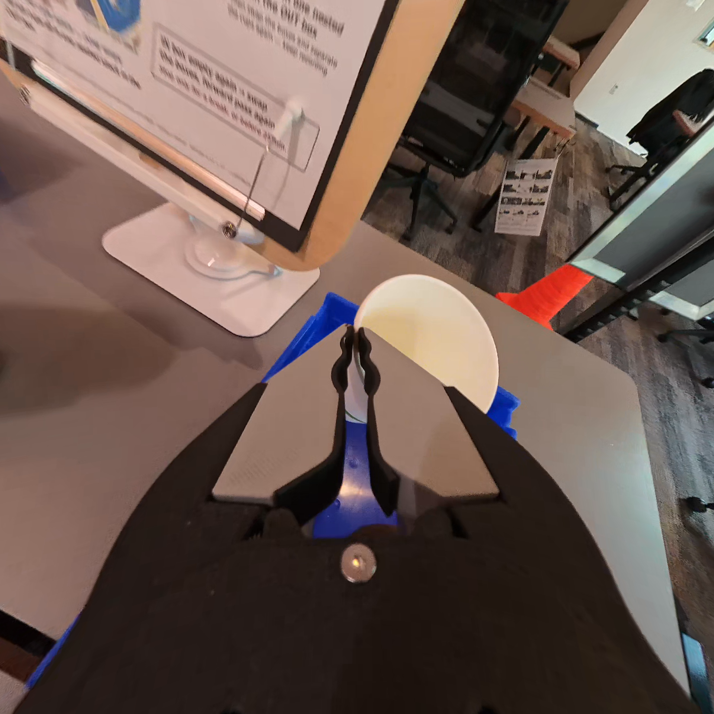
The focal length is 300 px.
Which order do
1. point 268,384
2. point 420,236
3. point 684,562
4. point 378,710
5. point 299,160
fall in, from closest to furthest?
point 378,710
point 268,384
point 299,160
point 684,562
point 420,236

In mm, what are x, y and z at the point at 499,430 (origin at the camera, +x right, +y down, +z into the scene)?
(38, 19, 80)

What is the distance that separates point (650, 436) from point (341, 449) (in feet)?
7.31

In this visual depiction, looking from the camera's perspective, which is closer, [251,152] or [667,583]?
[251,152]

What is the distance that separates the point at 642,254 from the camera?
458mm

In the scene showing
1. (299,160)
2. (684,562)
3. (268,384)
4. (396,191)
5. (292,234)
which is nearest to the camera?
(268,384)

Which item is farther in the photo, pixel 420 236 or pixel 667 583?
pixel 420 236

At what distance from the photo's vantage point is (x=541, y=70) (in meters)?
3.82

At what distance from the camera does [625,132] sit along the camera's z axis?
476.1 cm

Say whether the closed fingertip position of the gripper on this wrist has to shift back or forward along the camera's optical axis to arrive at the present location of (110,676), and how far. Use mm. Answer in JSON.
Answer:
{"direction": "back", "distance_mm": 114}

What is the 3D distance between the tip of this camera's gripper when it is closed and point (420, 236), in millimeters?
1958

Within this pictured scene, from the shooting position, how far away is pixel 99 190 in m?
0.39

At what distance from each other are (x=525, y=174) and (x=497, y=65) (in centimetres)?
71.6

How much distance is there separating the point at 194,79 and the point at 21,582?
14.25 inches

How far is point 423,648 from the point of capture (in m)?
0.04

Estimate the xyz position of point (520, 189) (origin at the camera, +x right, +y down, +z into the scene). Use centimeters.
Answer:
(102.0, -104.3, 186.5)

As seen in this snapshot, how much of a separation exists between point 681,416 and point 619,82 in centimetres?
554.2

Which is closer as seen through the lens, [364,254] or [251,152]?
[251,152]

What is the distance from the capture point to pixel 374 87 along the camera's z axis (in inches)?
6.83

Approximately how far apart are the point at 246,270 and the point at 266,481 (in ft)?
1.23

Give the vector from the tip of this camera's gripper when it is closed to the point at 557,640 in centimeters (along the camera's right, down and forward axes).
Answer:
(2.8, 5.4, -11.1)

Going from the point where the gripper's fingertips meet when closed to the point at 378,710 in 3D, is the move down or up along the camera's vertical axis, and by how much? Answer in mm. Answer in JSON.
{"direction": "down", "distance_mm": 57}

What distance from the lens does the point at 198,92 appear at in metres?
0.20

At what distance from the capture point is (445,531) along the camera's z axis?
5.8 centimetres

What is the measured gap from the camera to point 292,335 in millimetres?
370

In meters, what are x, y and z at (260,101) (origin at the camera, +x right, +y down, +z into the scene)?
(-0.062, -0.166, 0.194)

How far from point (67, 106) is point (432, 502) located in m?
0.37
